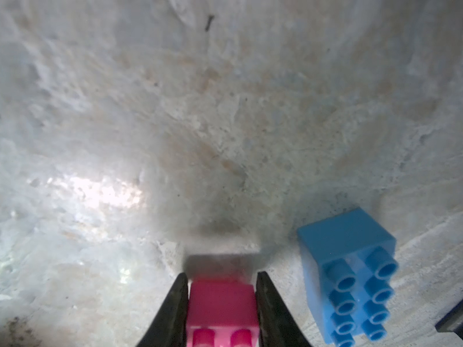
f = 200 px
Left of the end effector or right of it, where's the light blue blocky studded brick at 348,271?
right

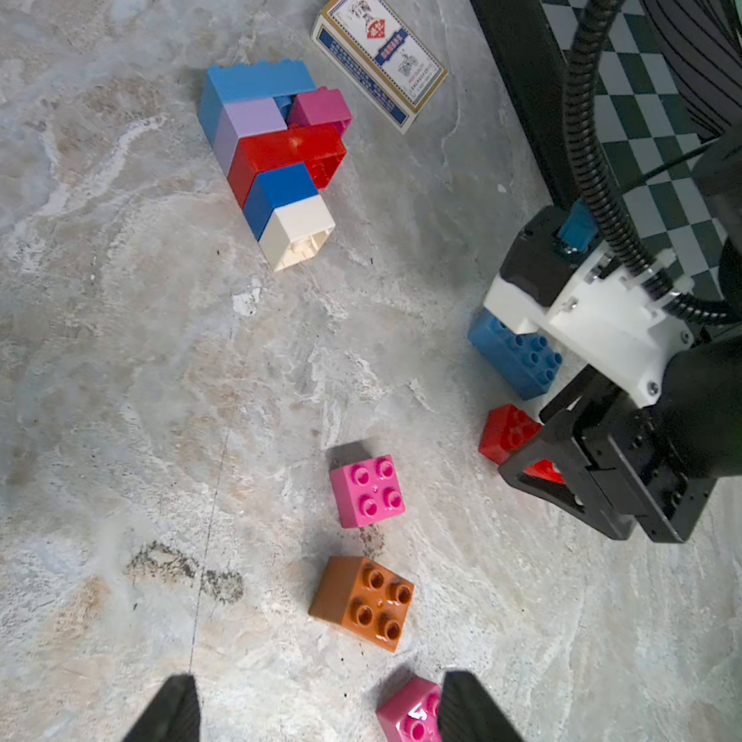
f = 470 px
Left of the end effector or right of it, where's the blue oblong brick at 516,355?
right

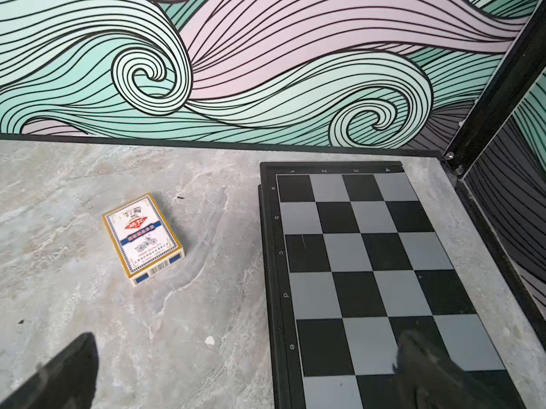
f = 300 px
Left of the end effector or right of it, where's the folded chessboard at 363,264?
right

